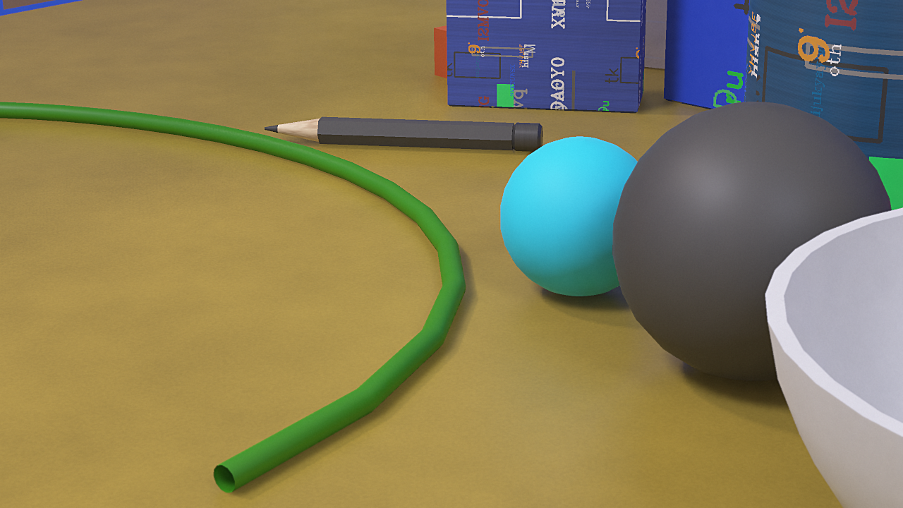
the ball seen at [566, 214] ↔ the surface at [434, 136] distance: 14.9 cm
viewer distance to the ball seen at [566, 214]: 36.0 cm
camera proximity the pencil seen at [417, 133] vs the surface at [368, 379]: The surface at [368, 379]
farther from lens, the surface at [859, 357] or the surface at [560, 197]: The surface at [560, 197]
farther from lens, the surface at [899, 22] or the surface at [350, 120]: The surface at [350, 120]
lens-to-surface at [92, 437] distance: 31.4 cm
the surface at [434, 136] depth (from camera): 50.2 cm
